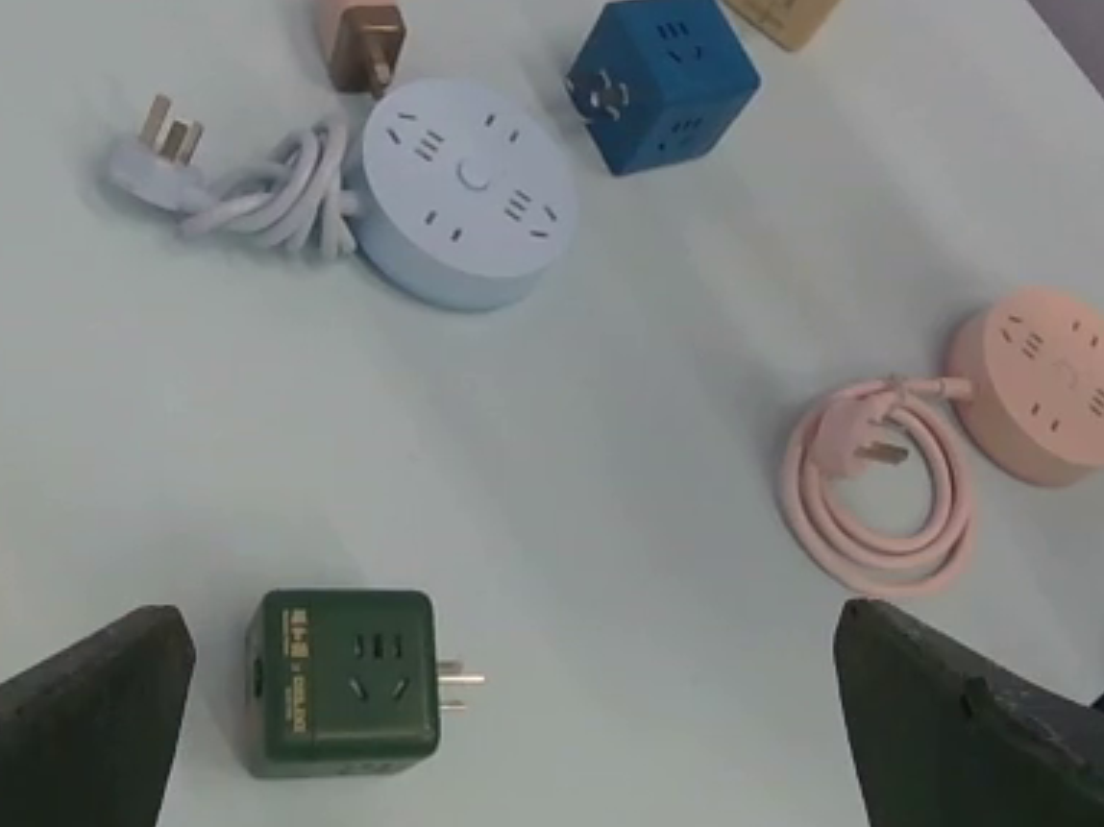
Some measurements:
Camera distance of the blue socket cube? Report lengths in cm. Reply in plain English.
It's 50.1 centimeters away.
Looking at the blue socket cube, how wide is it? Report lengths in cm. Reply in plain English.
My estimate is 7.9 centimeters.
